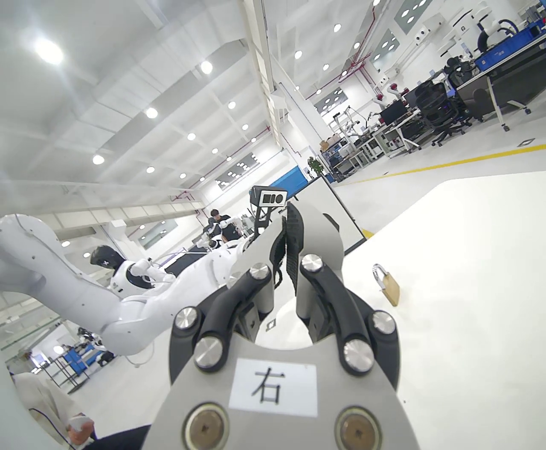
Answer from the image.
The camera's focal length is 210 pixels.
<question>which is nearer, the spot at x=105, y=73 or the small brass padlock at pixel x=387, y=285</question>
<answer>The small brass padlock at pixel x=387, y=285.</answer>
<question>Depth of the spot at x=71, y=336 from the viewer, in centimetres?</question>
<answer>402.4 cm.</answer>
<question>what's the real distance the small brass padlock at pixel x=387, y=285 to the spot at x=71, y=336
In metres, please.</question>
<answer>6.602 m.</answer>
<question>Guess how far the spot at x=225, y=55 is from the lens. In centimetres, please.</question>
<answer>327.8 cm.</answer>
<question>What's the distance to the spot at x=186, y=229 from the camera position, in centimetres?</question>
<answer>593.7 cm.</answer>
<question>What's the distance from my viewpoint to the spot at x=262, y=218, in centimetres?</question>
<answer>38.2 cm.</answer>
